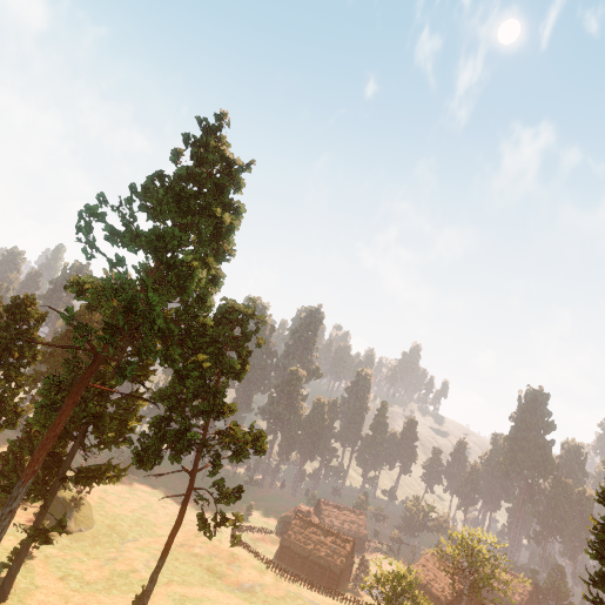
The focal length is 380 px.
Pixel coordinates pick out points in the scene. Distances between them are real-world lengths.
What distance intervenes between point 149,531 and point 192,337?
47554 millimetres

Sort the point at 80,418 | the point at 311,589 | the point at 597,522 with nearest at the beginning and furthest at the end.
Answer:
the point at 597,522 < the point at 80,418 < the point at 311,589

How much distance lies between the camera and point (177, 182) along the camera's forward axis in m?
34.2

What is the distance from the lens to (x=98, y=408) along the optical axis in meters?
32.1

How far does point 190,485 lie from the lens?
3169 centimetres

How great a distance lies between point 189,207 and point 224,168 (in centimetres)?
814

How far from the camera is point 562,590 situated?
248 feet

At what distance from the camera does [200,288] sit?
3418 centimetres

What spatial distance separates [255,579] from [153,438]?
38.0m

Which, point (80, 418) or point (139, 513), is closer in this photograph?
point (80, 418)

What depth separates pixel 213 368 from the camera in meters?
31.9

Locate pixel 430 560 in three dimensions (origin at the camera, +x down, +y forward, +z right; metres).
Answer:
(50.87, 72.44, 25.18)

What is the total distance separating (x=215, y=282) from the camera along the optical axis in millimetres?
31826

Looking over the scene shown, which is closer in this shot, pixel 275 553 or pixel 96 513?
pixel 96 513

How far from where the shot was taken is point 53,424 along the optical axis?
27.4m

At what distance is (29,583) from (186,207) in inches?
1562

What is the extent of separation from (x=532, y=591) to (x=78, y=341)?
98.0 metres

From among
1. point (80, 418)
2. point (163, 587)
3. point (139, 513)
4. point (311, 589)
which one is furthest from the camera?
point (139, 513)

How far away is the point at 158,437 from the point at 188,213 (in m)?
18.2

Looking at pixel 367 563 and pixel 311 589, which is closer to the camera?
pixel 311 589

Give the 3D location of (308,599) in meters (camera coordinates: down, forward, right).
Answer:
(43.02, 53.28, 0.80)

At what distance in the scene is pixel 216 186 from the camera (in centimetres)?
3160

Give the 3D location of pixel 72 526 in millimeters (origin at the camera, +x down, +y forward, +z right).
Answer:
(31003, 51486, -31914)
